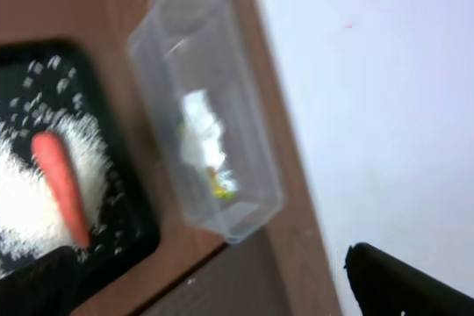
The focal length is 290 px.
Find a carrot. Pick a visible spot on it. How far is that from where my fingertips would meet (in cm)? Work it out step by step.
Where the fingertips would meet: pixel (210, 259), depth ≈ 9.5 cm
Carrot: pixel (48, 146), depth ≈ 30.1 cm
Forward = object depth − fingertip depth = 30.1 − 9.5 = 20.6 cm
Right of the fingertips ≈ -17.4 cm
Down from the fingertips ≈ -4.7 cm
Total distance = √(forward² + right² + down²) = √(20.6² + (-17.4)² + (-4.7)²) = 27.4 cm
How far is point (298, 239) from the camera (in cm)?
63.8
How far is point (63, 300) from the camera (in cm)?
8.6
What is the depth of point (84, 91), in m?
0.352
